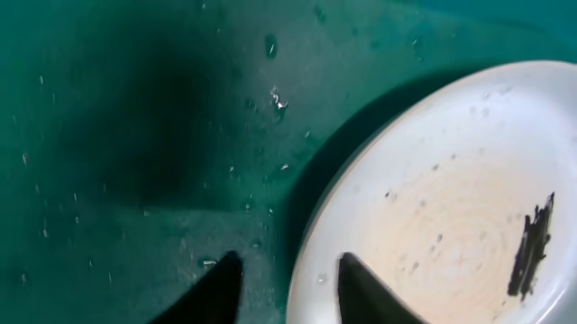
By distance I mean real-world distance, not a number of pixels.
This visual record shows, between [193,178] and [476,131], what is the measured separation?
0.407 ft

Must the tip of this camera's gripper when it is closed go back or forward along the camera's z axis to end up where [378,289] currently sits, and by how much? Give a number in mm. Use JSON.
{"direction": "back", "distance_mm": 27}

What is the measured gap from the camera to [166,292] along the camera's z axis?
0.389 ft

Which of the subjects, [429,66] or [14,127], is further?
[429,66]

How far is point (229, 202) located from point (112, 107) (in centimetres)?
5.3

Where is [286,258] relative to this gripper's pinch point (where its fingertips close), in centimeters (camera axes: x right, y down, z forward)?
(-0.1, 0.8, 3.2)

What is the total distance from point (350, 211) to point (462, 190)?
0.189 feet

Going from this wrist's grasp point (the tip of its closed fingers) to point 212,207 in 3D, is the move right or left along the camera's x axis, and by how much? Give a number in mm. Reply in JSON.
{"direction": "left", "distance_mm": 29}

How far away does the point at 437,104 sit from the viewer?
0.12 metres

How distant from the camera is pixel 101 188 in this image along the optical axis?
4.05 inches

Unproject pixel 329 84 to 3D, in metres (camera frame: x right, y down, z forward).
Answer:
(0.015, -0.030, 0.112)

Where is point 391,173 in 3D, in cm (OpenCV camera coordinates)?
(4.4, 0.4, 12.7)

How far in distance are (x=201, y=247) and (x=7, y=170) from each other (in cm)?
6.9

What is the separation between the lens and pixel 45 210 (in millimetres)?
101

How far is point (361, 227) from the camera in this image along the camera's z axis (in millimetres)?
131

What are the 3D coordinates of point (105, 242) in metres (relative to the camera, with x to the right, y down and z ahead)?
(-0.069, 0.030, 0.108)

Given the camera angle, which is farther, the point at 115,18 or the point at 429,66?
the point at 429,66

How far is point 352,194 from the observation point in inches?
4.92

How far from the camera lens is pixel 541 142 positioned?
0.14 meters

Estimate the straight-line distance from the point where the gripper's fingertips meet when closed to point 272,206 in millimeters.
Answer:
30

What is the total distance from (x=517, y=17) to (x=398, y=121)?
67 mm

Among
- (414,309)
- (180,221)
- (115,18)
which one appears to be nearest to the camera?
(115,18)

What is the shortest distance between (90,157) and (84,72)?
0.03 metres

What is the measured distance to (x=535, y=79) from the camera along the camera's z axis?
128 mm

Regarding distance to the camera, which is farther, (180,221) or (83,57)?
(180,221)

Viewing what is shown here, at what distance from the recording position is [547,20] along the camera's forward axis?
12.5 cm

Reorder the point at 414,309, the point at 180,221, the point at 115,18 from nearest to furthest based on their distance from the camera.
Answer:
the point at 115,18, the point at 180,221, the point at 414,309
